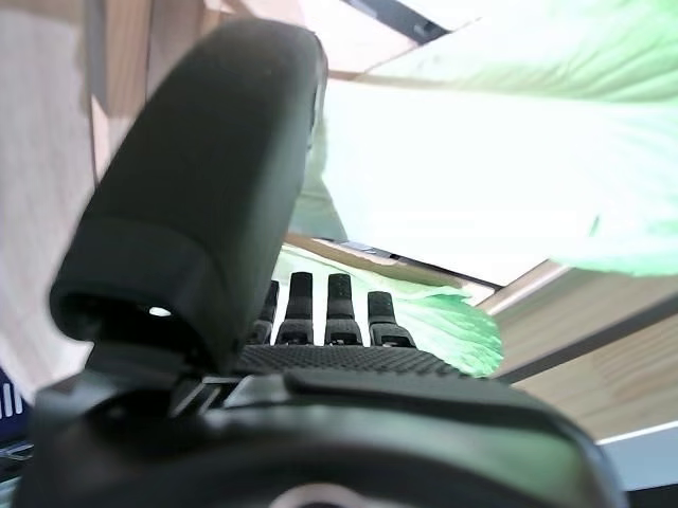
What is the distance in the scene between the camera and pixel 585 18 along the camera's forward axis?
15.5 centimetres

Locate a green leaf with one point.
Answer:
[451,322]
